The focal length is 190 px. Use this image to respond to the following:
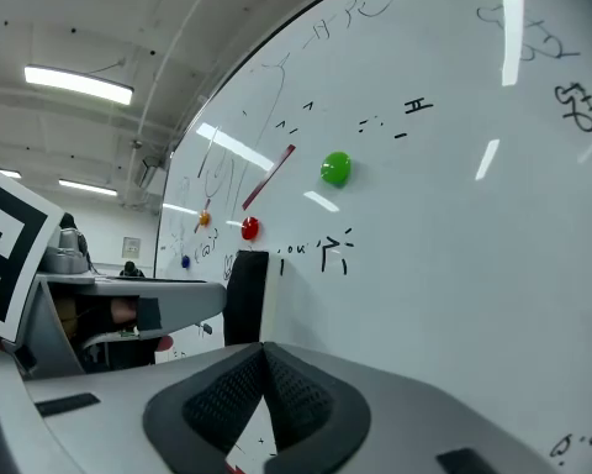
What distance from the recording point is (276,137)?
23.5cm

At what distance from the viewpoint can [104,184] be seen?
2723mm

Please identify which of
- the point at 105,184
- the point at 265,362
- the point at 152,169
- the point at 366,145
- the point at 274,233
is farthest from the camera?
the point at 105,184

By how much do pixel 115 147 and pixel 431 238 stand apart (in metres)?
3.983

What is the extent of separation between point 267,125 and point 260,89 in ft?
0.359

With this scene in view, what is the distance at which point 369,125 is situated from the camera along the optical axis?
15.8cm

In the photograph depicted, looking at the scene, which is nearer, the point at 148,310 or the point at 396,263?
the point at 148,310

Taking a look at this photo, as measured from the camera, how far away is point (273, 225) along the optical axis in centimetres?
21.1

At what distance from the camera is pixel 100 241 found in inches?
117.19

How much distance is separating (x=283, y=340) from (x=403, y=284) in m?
0.123

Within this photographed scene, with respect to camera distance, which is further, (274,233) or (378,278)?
(274,233)

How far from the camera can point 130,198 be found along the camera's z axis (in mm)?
3325

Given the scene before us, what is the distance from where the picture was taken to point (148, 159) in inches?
90.76

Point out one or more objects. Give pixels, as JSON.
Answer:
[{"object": "eraser", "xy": [246, 296]}]

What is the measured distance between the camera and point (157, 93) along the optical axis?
1.676 metres

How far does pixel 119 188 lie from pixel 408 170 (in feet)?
16.228

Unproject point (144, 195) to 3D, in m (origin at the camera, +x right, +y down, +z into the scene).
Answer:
(-3.422, -1.034, 3.420)

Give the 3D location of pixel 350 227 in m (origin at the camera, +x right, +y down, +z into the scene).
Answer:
(0.045, -0.008, 0.154)
